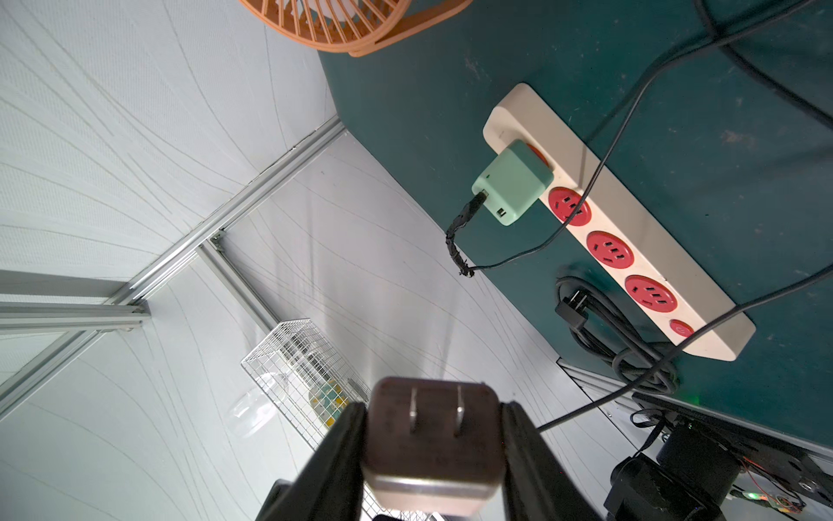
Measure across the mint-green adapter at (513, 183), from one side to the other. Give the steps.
Physical size ≈ 4.1 cm
Opposite edges: (492, 162), (533, 203)
Apparent size = √((533 − 492)² + (203 − 162)²) = 58 px
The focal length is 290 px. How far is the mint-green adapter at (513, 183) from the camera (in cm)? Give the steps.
Distance = focal length × physical size ÷ apparent size = 290 × 4.1 ÷ 58 = 20.5 cm
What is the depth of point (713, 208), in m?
0.180
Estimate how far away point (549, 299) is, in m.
0.446
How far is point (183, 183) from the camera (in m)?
0.515
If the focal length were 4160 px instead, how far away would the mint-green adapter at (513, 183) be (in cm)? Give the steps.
Distance = focal length × physical size ÷ apparent size = 4160 × 4.1 ÷ 58 = 294.1 cm
